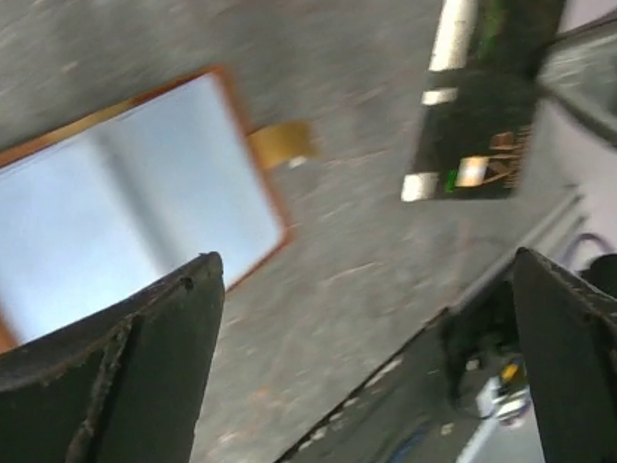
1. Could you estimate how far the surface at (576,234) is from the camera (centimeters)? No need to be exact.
From the viewpoint of this photo, the surface at (576,234) is 72 cm away.
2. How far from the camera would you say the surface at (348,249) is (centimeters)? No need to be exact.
The surface at (348,249) has a depth from the camera of 38 cm.
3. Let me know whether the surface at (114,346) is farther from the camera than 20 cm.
nope
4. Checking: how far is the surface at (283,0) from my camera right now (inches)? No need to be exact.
The surface at (283,0) has a depth from the camera of 13 in.
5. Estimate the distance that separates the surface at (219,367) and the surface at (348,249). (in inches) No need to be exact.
The segment joining the surface at (219,367) and the surface at (348,249) has a length of 5 in.
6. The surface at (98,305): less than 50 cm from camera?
yep
